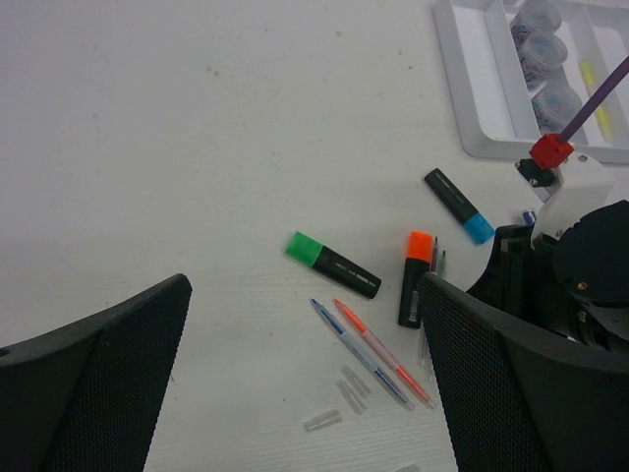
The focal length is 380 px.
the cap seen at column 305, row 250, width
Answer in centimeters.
about 3.2 centimeters

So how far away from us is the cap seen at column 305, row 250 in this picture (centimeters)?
about 39.1 centimeters

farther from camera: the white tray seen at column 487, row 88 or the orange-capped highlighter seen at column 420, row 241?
the white tray

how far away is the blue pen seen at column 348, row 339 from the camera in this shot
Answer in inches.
about 15.0 inches

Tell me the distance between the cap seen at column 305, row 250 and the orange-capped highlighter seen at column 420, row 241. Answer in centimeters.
about 13.0 centimeters

